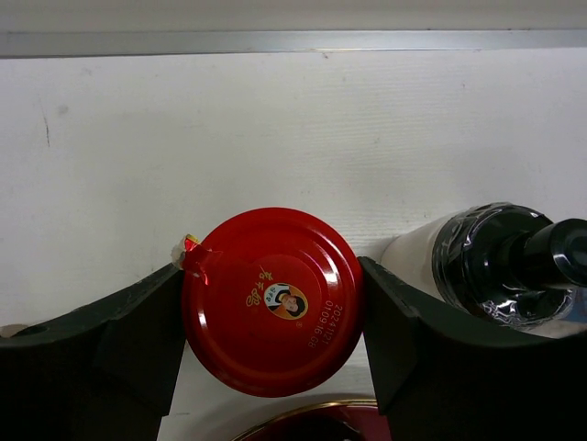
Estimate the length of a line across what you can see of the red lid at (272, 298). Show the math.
Actual size ≈ 6.4 cm
Endpoints: (272, 208), (272, 396)
Size in the image = 396 − 208 = 188 px
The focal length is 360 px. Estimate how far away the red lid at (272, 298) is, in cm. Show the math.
Depth = focal length × actual size / size in the image = 360 × 6.4 / 188 = 12.3 cm
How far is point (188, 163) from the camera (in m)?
0.274
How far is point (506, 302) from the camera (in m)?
0.152
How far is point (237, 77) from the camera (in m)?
0.289
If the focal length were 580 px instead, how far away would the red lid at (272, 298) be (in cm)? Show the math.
Depth = focal length × actual size / size in the image = 580 × 6.4 / 188 = 19.7 cm
